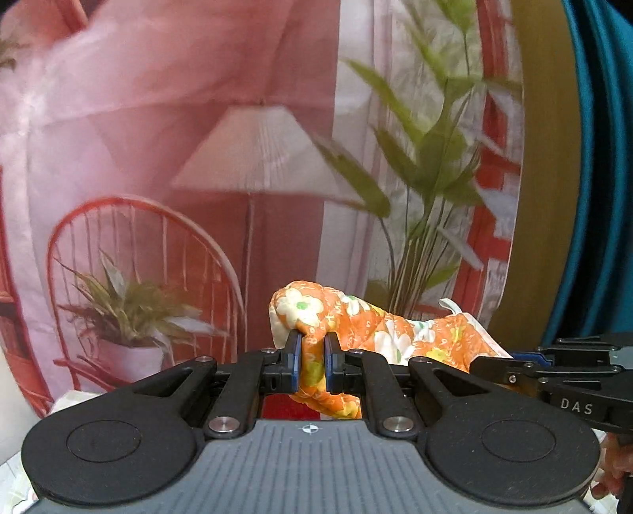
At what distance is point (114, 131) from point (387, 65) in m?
0.429

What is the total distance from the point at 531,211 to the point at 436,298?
1.046 feet

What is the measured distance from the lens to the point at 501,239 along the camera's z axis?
0.484 metres

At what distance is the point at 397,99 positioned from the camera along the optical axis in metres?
0.388

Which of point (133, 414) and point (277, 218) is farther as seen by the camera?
point (277, 218)

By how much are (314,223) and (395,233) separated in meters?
0.139

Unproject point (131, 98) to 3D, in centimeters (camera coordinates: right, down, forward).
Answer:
(-27.2, -25.6, 33.4)

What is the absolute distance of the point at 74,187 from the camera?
0.357m

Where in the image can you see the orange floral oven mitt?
[380,328]

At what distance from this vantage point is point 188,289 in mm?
424

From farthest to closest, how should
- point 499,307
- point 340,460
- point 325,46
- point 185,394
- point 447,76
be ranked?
point 499,307
point 447,76
point 325,46
point 185,394
point 340,460

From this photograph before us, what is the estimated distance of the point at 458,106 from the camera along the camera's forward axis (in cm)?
40.1

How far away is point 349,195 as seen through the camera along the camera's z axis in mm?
428

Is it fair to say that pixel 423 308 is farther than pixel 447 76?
Yes

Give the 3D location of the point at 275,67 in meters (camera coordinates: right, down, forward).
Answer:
(-0.050, -0.282, 0.348)

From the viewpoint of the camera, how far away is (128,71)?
320mm

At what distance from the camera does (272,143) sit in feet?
1.244

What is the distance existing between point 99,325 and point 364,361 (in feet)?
1.681
